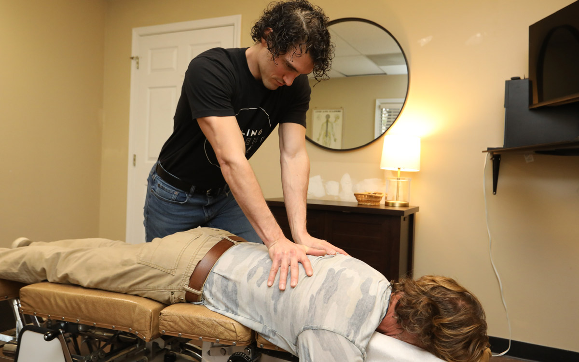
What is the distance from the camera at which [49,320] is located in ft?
4.45

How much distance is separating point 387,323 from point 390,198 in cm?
168

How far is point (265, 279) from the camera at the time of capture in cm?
115

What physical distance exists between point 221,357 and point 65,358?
48 centimetres

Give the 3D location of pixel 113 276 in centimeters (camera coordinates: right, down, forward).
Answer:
(-54, 29, 129)

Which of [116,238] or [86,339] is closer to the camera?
[86,339]

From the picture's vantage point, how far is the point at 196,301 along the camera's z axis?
4.09 feet

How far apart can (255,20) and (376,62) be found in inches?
38.9

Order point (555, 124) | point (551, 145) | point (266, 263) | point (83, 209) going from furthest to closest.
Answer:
point (83, 209) > point (555, 124) > point (551, 145) > point (266, 263)

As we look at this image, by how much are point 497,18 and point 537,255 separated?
1.42 metres

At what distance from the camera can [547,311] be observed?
241cm

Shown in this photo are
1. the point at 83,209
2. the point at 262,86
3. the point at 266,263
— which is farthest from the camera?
the point at 83,209

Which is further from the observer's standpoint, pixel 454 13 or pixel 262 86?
pixel 454 13

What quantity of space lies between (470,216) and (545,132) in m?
0.63

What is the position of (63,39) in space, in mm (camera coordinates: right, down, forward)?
(-1803, -1126, 3359)

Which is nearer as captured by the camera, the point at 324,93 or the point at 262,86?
the point at 262,86

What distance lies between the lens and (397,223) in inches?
89.8

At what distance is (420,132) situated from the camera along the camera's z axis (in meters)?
2.71

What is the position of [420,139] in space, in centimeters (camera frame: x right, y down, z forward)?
(85, -27, 272)

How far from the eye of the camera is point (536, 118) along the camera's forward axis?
2342 millimetres

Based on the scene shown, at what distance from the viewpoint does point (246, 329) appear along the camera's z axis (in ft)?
3.81

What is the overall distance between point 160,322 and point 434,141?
2.07 meters

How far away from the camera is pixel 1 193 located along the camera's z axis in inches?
116
